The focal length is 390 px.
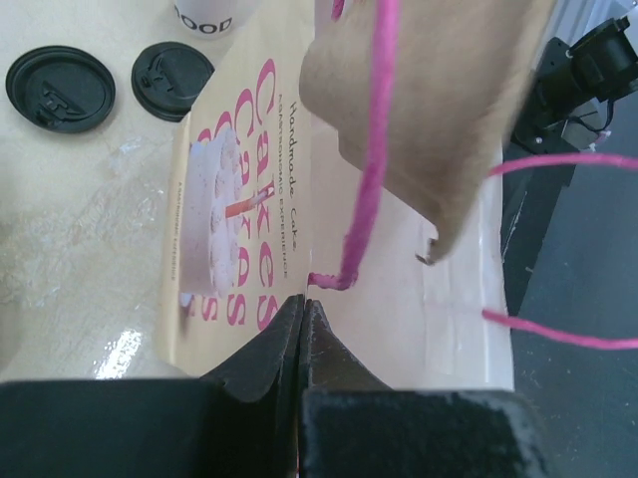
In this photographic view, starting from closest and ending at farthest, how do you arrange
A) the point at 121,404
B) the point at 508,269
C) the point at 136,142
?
1. the point at 121,404
2. the point at 136,142
3. the point at 508,269

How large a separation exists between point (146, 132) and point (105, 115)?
0.041 m

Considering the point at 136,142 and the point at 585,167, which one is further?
the point at 585,167

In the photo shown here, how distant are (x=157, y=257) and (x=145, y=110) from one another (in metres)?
0.160

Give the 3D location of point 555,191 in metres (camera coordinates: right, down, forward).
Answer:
(0.327, -0.072, 0.546)

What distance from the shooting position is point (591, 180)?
572 millimetres

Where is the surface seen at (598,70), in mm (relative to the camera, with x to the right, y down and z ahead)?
(329, -207, 463)

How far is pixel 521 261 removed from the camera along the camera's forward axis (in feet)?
1.679

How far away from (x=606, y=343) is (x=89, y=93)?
2.316 feet

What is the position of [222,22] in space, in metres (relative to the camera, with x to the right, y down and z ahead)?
(-0.112, -0.240, 0.420)

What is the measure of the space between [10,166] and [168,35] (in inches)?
8.42

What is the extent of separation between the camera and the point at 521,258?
513 mm

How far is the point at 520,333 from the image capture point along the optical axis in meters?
0.495

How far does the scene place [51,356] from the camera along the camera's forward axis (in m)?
0.355

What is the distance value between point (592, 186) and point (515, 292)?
221mm

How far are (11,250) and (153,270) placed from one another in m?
0.125

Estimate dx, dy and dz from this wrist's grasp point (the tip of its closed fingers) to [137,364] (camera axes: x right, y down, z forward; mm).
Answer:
(-175, 95, 226)

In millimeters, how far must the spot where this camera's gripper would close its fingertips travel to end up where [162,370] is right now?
294

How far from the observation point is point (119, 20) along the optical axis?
41.9 centimetres

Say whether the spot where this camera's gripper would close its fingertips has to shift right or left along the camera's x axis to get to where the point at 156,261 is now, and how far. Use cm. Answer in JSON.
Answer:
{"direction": "left", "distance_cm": 16.4}

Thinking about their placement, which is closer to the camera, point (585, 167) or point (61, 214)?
point (61, 214)

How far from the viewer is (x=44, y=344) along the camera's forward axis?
1.166 feet

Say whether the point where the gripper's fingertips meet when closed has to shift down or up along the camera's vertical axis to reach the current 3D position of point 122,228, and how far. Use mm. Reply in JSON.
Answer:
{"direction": "up", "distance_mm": 38}

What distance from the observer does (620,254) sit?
0.565 m

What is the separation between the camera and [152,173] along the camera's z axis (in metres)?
0.406

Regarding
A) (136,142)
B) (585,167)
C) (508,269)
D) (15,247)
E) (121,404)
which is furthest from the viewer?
(585,167)

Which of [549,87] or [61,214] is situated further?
[549,87]
